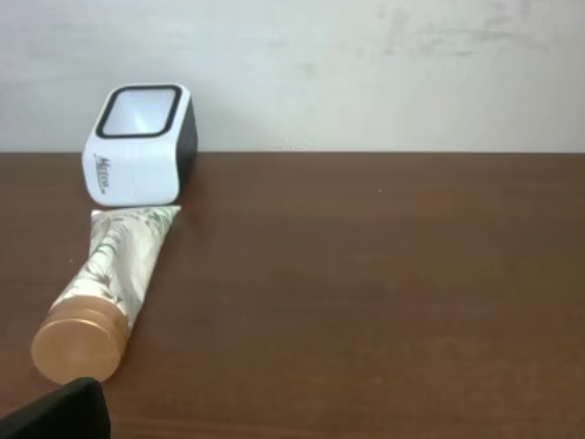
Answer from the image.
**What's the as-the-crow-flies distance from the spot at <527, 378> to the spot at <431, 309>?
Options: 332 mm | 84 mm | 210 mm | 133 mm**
84 mm

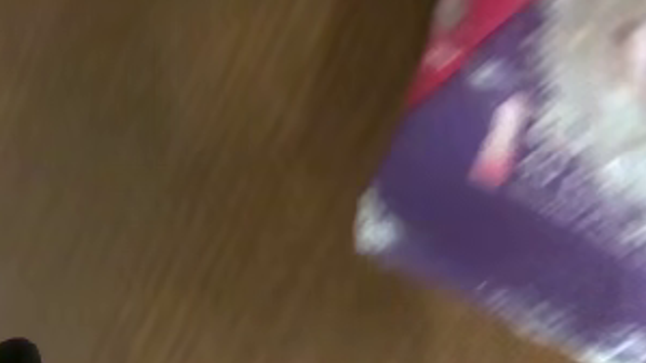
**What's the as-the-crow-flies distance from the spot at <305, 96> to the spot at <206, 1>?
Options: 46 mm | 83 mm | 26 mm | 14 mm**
46 mm

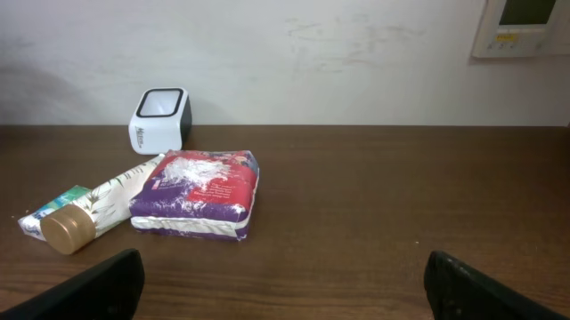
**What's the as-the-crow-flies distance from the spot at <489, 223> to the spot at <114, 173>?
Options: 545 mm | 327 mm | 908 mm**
545 mm

